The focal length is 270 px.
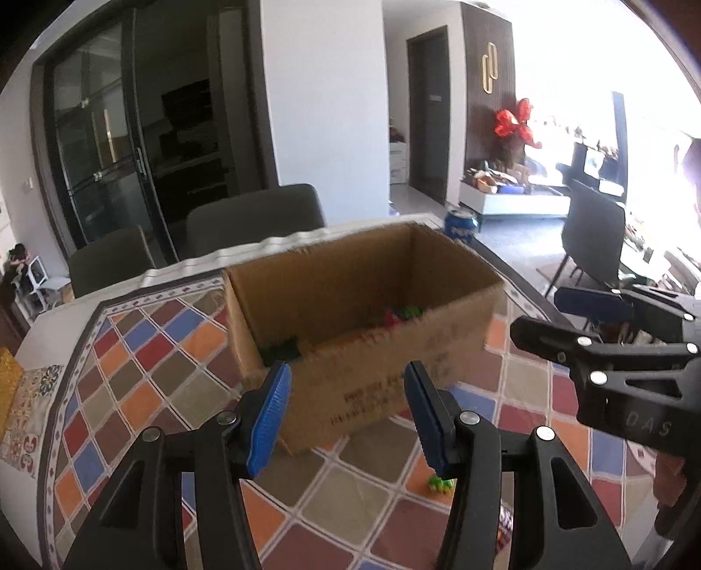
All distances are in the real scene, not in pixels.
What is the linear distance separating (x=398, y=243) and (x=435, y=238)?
0.047 m

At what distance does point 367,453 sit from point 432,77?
11.414 feet

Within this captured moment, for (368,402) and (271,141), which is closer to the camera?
(368,402)

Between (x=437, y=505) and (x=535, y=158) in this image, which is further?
(x=535, y=158)

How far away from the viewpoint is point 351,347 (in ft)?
0.557

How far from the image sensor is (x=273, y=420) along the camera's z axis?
3.43 inches

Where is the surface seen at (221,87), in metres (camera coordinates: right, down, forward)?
(-0.687, -1.157, 1.017)

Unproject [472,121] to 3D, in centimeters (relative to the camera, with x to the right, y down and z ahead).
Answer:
(114.9, -162.3, 189.3)

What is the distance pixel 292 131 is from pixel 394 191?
2.339 metres

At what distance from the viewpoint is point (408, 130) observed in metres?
2.933

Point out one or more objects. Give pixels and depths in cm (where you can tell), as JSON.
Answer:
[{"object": "open cardboard box", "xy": [368, 377], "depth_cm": 19.9}, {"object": "lollipop", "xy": [440, 482]}]

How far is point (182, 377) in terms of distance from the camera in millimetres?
326

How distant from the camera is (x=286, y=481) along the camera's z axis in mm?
223

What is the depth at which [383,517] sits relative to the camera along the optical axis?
7.45 inches

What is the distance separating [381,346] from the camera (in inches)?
7.15

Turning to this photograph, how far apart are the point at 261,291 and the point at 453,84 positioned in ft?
9.123

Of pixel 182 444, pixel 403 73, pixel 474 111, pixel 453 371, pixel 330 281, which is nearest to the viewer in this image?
pixel 182 444

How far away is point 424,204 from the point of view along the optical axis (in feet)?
9.258
